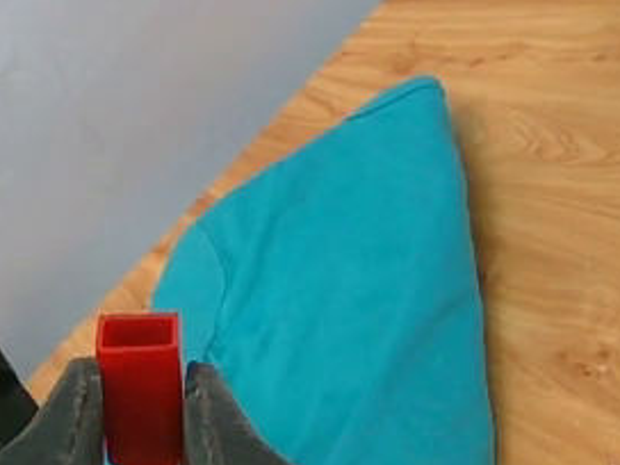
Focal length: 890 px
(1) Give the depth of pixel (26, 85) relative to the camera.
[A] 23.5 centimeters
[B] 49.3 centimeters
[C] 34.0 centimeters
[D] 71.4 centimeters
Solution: [D]
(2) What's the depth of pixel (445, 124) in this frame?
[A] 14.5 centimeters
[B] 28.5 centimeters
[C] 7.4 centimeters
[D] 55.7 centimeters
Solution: [D]
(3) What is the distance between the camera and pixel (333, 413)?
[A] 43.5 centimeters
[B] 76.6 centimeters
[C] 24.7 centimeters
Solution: [A]
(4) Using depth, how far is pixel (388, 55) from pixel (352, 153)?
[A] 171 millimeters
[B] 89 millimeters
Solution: [A]
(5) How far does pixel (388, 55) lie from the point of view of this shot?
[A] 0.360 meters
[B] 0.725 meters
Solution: [B]
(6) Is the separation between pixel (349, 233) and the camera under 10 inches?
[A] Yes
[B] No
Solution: [B]
